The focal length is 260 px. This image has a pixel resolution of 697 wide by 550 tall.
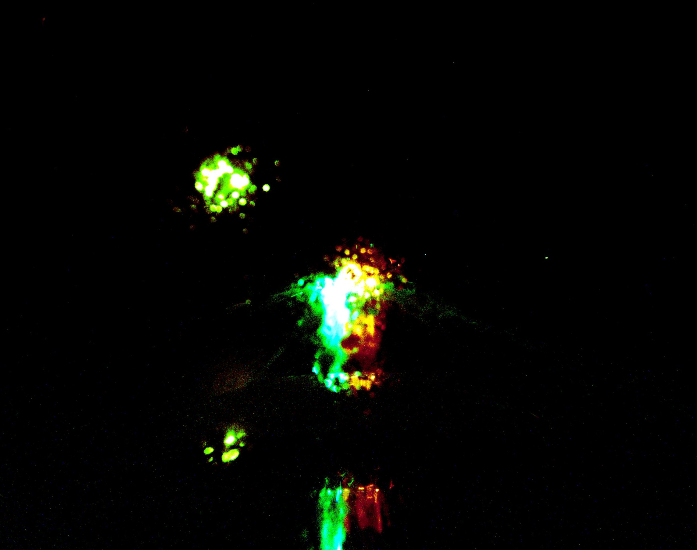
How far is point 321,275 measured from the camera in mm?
74196

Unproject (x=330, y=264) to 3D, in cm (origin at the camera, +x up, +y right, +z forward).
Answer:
(211, -544, 6118)

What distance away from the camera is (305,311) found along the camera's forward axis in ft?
34.7

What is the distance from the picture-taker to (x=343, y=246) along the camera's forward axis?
74.6 m

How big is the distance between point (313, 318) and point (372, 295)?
483cm

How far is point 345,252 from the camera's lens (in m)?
74.4

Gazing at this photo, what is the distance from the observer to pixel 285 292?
23.7 metres

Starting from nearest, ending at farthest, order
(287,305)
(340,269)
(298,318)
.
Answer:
1. (298,318)
2. (287,305)
3. (340,269)

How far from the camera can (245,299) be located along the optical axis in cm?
1611

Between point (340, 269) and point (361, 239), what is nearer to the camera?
point (340, 269)

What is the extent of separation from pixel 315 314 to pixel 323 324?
77.9 inches

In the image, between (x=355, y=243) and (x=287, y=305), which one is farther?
(x=355, y=243)

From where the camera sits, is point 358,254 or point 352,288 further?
point 358,254

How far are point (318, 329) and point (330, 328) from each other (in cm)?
33

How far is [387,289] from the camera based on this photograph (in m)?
21.1

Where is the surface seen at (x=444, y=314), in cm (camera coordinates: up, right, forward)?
(-137, 309, 882)

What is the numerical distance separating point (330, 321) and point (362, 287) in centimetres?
529

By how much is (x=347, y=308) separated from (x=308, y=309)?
272cm

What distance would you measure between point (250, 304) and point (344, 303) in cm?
552

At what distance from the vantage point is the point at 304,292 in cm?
2352

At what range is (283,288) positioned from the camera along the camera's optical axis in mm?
23495

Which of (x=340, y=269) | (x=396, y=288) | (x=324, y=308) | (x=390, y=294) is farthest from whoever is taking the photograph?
(x=340, y=269)

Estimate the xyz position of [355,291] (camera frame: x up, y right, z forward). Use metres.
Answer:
(-0.90, 0.13, 13.35)
